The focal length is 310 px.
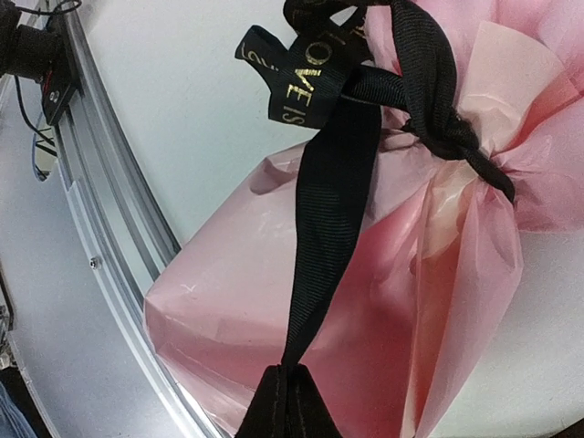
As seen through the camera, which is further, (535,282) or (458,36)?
(535,282)

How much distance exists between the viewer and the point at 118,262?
0.23 m

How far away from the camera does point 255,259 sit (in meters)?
0.11

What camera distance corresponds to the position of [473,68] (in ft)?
0.26

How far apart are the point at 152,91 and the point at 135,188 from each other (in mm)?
80

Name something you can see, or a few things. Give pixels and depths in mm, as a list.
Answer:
- ribbon (333, 219): 94 mm
- rail (119, 228): 230 mm

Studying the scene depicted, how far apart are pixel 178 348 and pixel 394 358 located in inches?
3.76

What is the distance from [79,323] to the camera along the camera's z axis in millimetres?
267

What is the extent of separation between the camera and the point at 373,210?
9.6 cm

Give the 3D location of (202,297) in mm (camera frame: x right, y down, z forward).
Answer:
(-35, 33, 127)

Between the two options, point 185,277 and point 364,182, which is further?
point 185,277

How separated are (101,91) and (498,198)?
32.4 centimetres

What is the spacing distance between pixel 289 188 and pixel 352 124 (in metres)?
0.03

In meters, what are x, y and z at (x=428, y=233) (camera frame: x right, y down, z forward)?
(0.050, 0.005, 0.102)

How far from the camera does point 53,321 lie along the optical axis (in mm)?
303

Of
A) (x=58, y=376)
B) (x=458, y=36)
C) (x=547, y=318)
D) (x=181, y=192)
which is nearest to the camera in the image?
(x=458, y=36)

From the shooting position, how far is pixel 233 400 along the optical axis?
112 mm

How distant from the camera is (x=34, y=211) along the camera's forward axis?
31.6cm
